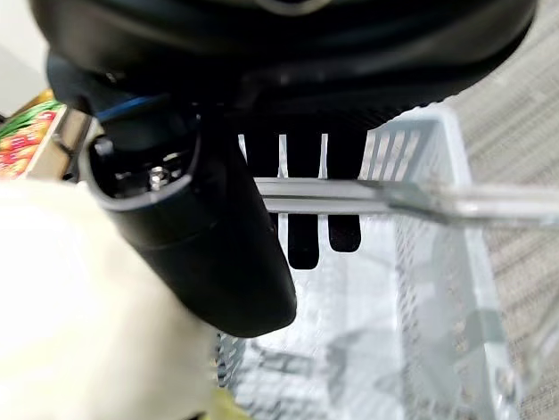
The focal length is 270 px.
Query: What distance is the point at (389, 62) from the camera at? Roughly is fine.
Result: 5 cm
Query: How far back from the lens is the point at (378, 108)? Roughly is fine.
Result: 6 cm
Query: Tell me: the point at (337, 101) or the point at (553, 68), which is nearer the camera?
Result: the point at (337, 101)
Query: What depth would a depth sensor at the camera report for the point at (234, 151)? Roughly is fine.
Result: 6 cm
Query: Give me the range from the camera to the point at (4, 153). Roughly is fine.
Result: 69 cm
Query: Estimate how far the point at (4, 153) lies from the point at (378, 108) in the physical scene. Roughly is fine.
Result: 96 cm
